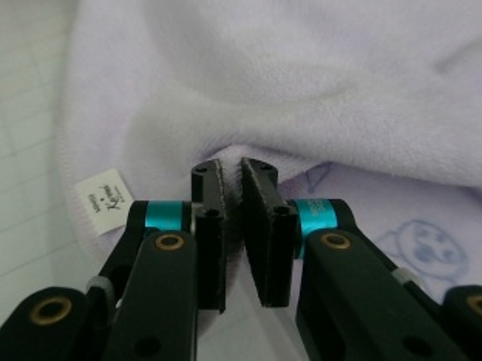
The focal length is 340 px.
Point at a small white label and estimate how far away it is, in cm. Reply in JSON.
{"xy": [104, 199], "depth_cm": 13.4}
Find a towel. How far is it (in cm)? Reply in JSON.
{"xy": [332, 67], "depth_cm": 16.2}
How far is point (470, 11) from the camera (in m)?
0.189
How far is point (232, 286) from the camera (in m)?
0.121
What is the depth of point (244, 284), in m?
0.120
